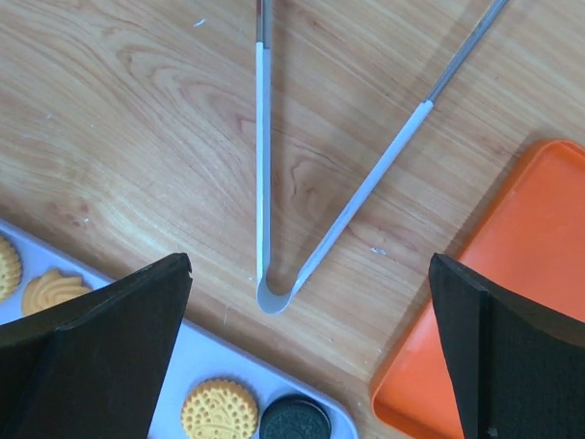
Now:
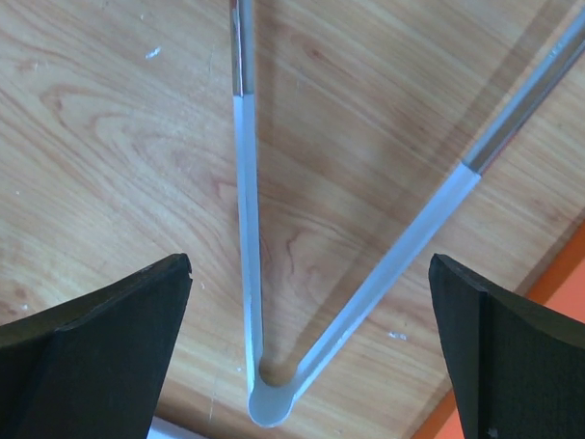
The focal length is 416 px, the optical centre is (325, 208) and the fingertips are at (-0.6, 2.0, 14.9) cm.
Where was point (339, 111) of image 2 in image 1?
[332, 66]
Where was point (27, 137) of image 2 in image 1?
[104, 83]
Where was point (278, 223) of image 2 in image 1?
[285, 152]
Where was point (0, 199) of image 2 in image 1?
[79, 130]
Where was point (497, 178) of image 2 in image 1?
[452, 118]
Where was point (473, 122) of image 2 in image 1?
[431, 74]
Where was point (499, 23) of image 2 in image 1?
[446, 2]
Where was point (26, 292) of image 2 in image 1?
[88, 207]
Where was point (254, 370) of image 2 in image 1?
[263, 280]
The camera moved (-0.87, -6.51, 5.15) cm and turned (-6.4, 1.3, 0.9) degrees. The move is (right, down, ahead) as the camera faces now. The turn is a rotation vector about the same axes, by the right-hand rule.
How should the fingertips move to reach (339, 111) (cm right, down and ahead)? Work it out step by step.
In image 1: (332, 66)
Lens distortion: small
Without the rotation = (332, 66) rotated by (6.4, -1.3, -0.9) degrees = (320, 12)
Shift in y = 12 - 111 = -99 px
Pixels from centre = 12 - 208 = -196 px
Depth = (focal length * move down - pixels from centre * move ahead) / shift = (416 * (-6.51) - (-196) * 5.15) / (-99) = (-2708.16 - (-1009.4)) / (-99) = -1698.76 / (-99) = 17.2 cm
Right of the camera = (x - centre x) * depth / focal length = (339 - 325) * 17.2 / 416 = 0.6 cm
Down from the camera = (y - centre y) * depth / focal length = (111 - 208) * 17.2 / 416 = -4.0 cm
Offset = (right, down, depth) - fingertips = (0.6, -4.0, 17.2) - (-0.6, 2.0, 14.9) = (1.2, -6.0, 2.3) cm
If I closed now, would that point be between the fingertips? no
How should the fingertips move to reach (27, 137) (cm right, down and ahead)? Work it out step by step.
In image 1: (104, 83)
Lens distortion: small
Without the rotation = (104, 83) rotated by (6.4, -1.3, -0.9) degrees = (80, 32)
Shift in y = 32 - 137 = -105 px
Pixels from centre = 32 - 208 = -176 px
Depth = (focal length * move down - pixels from centre * move ahead) / shift = (416 * (-6.51) - (-176) * 5.15) / (-105) = (-2708.16 - (-906.4)) / (-105) = -1801.76 / (-105) = 17.2 cm
Right of the camera ≈ -12.5 cm
Down from the camera ≈ -2.9 cm
Offset = (right, down, depth) - fingertips = (-12.5, -2.9, 17.2) - (-0.6, 2.0, 14.9) = (-11.9, -4.9, 2.3) cm
If I closed now, would that point be between the fingertips? no
